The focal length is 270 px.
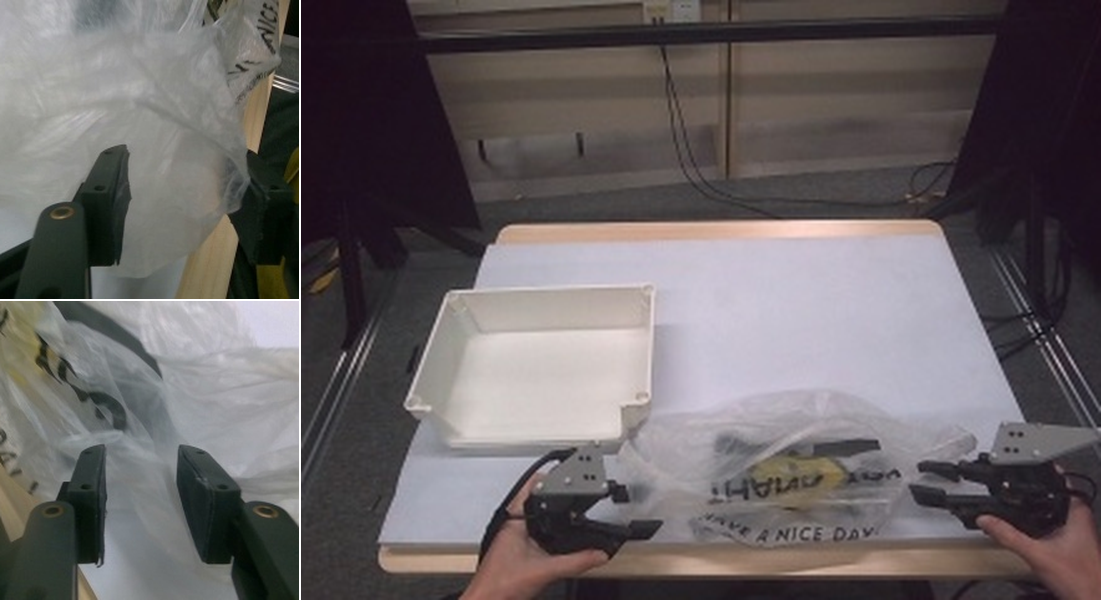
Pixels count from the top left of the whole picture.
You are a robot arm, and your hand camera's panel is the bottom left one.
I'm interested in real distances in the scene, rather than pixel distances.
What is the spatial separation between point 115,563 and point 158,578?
0.087 ft

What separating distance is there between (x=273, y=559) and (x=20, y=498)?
0.548 ft

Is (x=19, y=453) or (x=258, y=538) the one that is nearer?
(x=258, y=538)

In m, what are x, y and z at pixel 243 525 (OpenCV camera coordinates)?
(0.023, 0.018, 0.069)

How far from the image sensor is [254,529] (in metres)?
0.07

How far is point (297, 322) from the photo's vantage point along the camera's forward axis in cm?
25.8

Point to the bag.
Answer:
[228,381]

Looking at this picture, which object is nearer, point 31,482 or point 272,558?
point 272,558

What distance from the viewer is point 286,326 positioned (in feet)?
0.84

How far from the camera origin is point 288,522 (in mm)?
70

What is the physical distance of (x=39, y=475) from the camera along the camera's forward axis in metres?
0.15

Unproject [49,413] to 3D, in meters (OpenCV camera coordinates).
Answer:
(-0.061, -0.022, 0.158)

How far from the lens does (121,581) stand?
0.479 feet

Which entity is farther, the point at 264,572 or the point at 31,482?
the point at 31,482

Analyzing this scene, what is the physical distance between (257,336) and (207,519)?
0.23m

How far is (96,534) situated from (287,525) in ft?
0.16

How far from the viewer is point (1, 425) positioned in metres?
0.15

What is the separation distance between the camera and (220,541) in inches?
2.97
